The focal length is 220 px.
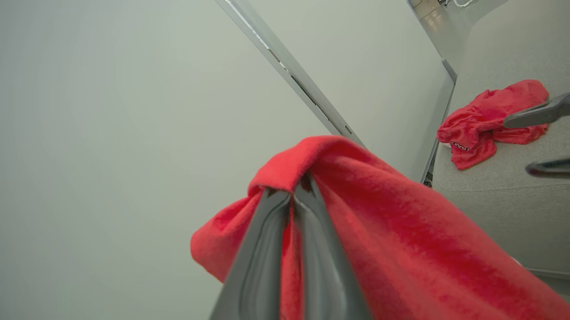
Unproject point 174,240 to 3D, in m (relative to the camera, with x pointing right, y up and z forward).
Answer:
(-0.199, -0.156, 0.387)

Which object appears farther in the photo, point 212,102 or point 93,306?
point 212,102

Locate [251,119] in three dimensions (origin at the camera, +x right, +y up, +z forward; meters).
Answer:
(-0.080, 0.080, 0.514)

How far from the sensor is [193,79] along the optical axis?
0.447 meters

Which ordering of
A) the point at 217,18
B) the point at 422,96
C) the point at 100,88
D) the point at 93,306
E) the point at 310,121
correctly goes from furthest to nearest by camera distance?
the point at 422,96, the point at 310,121, the point at 217,18, the point at 100,88, the point at 93,306

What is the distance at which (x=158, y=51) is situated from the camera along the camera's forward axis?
431 millimetres

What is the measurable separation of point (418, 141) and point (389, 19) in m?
0.542

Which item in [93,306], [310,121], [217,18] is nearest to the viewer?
[93,306]

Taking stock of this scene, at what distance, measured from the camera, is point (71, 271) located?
11.76 inches

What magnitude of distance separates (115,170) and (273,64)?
0.430 m

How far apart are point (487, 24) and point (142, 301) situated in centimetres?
128.7

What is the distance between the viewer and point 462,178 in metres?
0.422

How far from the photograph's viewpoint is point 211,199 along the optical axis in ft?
1.429

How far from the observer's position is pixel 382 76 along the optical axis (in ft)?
2.692

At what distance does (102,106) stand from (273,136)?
33.9cm

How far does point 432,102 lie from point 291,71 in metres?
0.739

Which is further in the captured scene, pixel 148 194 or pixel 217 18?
pixel 217 18

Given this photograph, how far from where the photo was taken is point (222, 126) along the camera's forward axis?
0.470 m

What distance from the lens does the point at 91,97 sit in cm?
36.2

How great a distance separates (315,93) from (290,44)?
0.157 metres

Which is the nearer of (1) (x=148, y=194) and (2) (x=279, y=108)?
(1) (x=148, y=194)

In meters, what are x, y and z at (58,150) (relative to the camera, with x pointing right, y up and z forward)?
(-0.355, 0.006, 0.323)

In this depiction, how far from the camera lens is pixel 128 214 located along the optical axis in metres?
0.352
